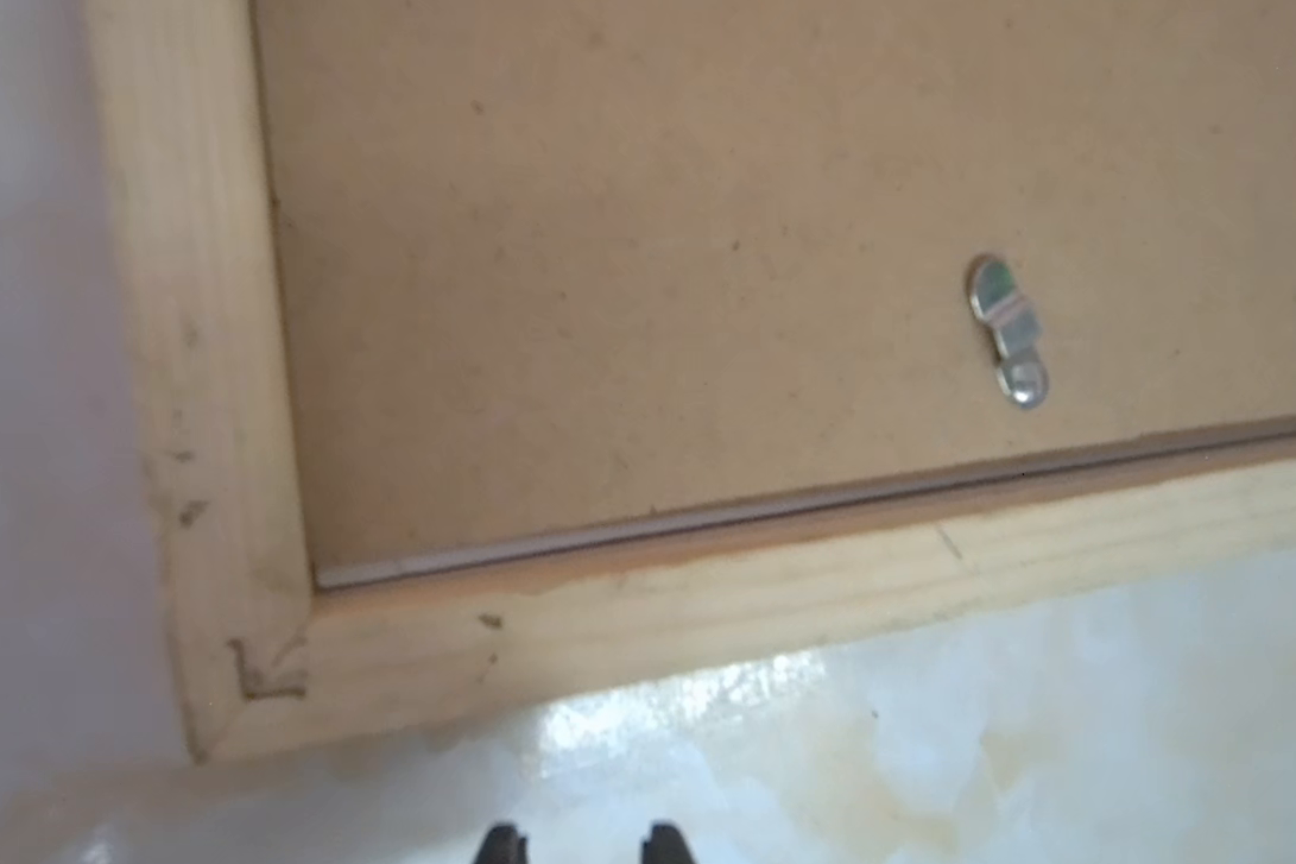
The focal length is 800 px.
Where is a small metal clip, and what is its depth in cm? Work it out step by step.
Location: (1000, 307)
Opposite edges: (982, 256), (1039, 403)
Apparent span = sqrt((1039 - 982)^2 + (403 - 256)^2) = 158 px
Actual span: about 2.4 cm
Depth = focal length * actual span / apparent span = 800 * 2.4 / 158 = 12.2 cm
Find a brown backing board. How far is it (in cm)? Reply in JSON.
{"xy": [1262, 14], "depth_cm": 13.2}
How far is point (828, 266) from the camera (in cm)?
11.4
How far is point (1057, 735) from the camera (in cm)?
14.6
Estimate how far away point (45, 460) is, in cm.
9.8
